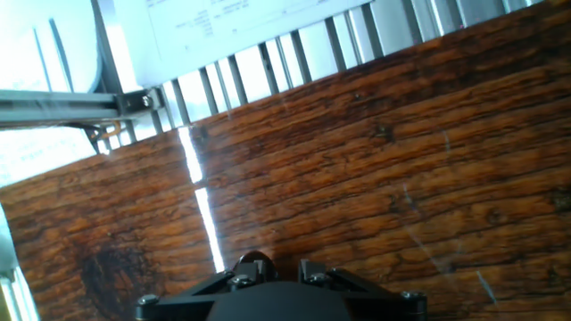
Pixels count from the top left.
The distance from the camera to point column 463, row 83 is 394mm.
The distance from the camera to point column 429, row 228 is 415mm.
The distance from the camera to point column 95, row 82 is 501mm.
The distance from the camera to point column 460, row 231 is 406mm.
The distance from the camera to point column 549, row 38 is 371mm.
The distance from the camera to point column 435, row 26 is 398mm.
